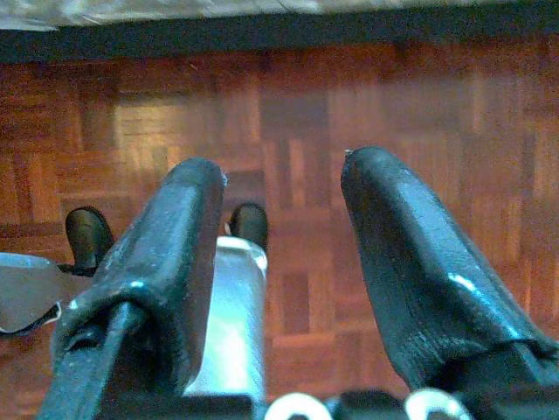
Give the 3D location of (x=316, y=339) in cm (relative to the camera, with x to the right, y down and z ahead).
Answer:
(8.1, 27.2, 71.9)

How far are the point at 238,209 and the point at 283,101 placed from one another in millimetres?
218

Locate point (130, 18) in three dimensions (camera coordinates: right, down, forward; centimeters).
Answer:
(-21.7, -27.8, 51.5)

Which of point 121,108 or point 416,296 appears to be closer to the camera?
point 416,296

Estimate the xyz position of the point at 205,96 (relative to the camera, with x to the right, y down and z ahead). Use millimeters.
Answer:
(-132, -202, 642)

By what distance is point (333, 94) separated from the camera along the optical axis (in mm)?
647

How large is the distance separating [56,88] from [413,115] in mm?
663

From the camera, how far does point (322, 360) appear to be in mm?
728

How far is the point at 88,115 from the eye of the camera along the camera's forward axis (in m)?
0.645

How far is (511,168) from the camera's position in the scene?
0.685 meters

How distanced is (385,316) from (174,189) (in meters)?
0.051

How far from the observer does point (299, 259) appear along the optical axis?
0.697 metres

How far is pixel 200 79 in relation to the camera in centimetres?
63.6

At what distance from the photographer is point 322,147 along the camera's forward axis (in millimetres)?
662

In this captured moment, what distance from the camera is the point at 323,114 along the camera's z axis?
25.65 inches

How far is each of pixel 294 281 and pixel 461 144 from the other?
422 mm

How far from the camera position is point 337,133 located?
0.659m

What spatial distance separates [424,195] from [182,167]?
5.3 centimetres

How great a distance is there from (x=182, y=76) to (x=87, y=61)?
17.0 cm

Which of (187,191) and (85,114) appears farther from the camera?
(85,114)
